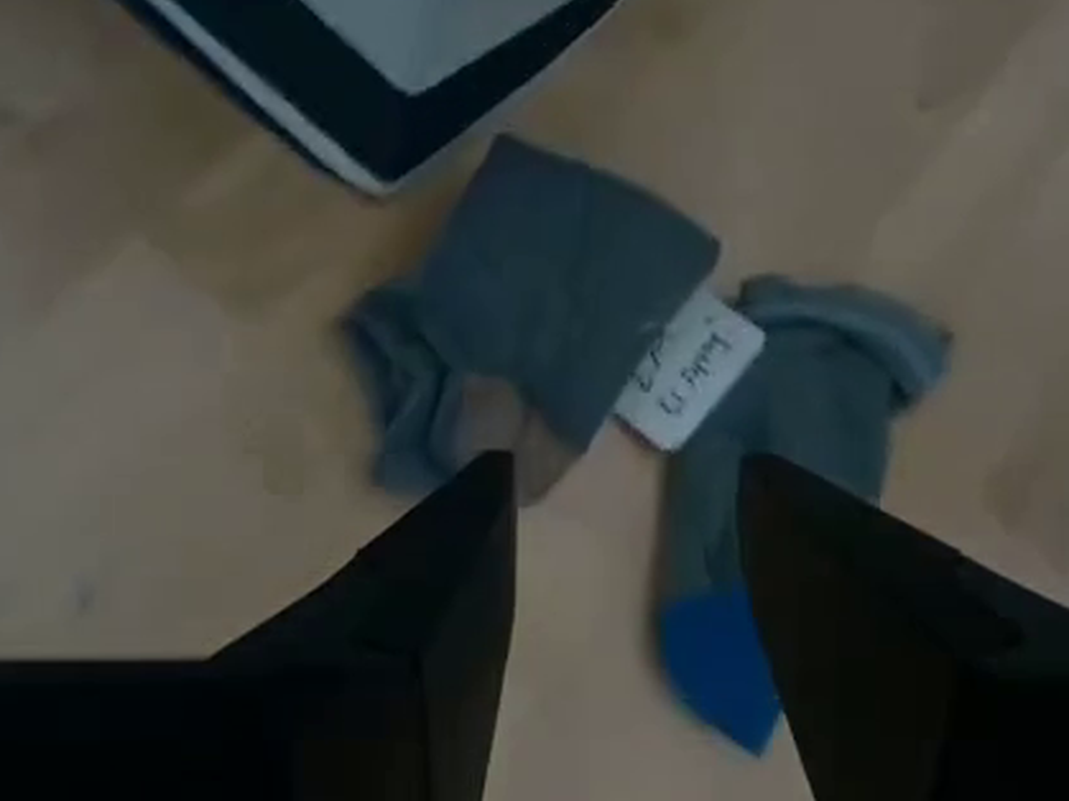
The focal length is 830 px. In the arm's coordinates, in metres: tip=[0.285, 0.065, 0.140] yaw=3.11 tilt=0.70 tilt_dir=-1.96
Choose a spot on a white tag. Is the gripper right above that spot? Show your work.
White tag: pixel (690, 373)
Where the gripper would land: (455, 555)
Error right in the picture ≈ 0.068 m
Error up in the picture ≈ 0.055 m
Picture right, in the arm's axes = (cos(yaw), sin(yaw)) = (cos(3.11), sin(3.11)) = (-1.000, 0.032)
Picture up, in the arm's axes = (-sin(yaw), cos(yaw)) = (-0.032, -1.000)
Move = error right × picture right + error up × picture up = 0.068 × (-1.000, 0.032) + 0.055 × (-0.032, -1.000) = (-0.070, -0.053) m
Target = tip + move = (0.285, 0.065) + (-0.070, -0.053) = (0.215, 0.012) m
Length of the move = √((-0.070)² + (-0.053)²) = 0.088 m
Lined up (within 0.02 m)? 0.088 ≥ 0.02, so no
